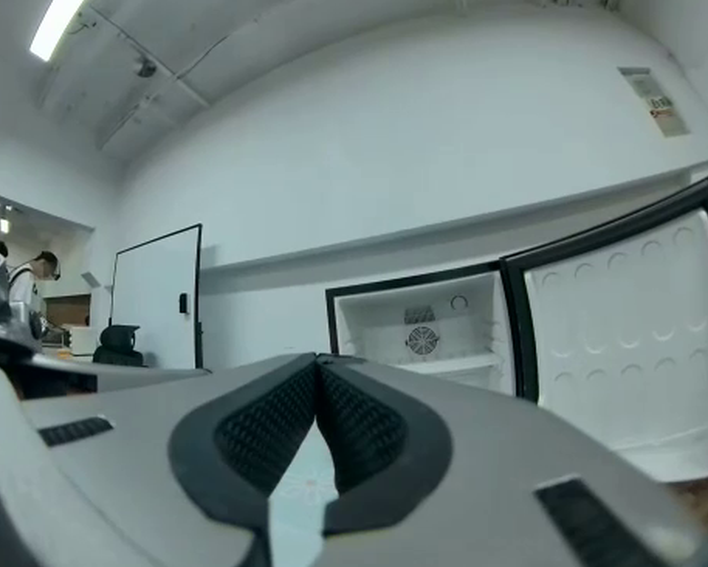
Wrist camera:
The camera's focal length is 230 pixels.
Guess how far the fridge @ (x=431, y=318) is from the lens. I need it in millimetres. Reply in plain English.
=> The estimated depth of the fridge @ (x=431, y=318) from the camera is 671 mm.
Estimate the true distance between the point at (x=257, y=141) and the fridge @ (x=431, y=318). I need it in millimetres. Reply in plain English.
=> The vector from the point at (x=257, y=141) to the fridge @ (x=431, y=318) has a length of 1409 mm.
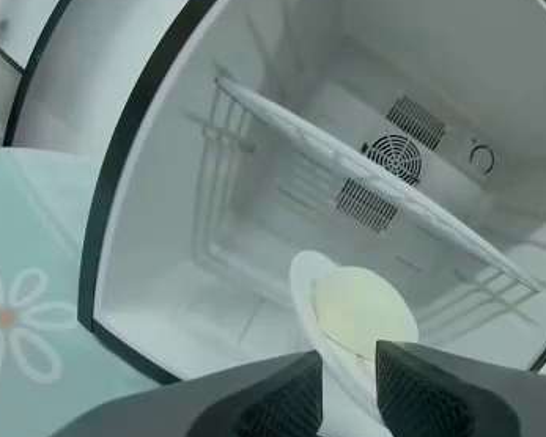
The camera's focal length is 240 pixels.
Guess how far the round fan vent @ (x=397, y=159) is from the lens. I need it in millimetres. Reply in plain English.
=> The estimated depth of the round fan vent @ (x=397, y=159) from the camera is 284 mm.
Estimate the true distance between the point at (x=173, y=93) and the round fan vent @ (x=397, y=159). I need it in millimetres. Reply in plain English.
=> The vector from the point at (x=173, y=93) to the round fan vent @ (x=397, y=159) has a length of 268 mm.
